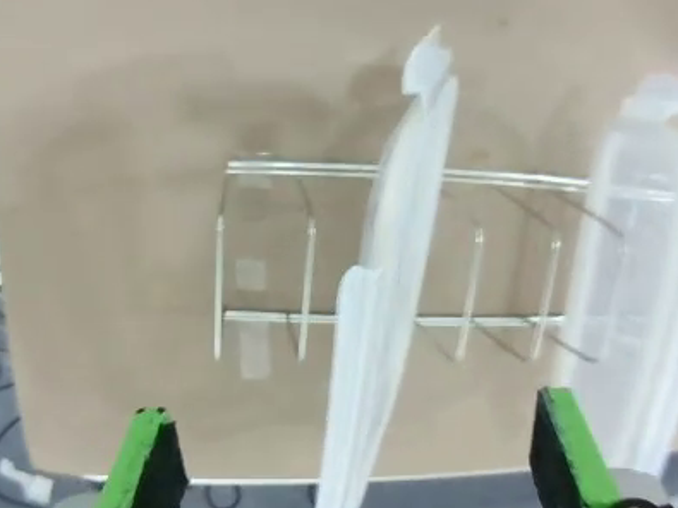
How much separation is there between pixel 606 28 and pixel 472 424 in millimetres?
274

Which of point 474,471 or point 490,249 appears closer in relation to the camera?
point 490,249

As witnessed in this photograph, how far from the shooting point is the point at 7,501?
1303 mm

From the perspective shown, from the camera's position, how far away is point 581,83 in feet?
1.157

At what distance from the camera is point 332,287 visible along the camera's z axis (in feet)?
1.208

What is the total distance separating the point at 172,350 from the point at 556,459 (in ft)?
0.956

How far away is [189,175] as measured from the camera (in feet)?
1.114

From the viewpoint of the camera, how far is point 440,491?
153.0 centimetres

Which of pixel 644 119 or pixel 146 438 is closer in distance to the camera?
pixel 146 438

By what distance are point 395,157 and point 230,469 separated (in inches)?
11.16

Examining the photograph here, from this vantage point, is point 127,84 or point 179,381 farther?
point 179,381

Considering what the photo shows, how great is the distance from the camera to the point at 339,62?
33.3 centimetres

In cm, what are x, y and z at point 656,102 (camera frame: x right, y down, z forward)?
(14.0, -6.8, 24.7)

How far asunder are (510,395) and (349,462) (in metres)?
0.221

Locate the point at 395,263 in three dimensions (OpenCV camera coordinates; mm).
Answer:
(18, 3, 193)

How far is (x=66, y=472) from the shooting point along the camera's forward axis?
1.251 feet

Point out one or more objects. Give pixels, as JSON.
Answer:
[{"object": "wire rack", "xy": [268, 316]}]

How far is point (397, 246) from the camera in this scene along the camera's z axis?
190 millimetres
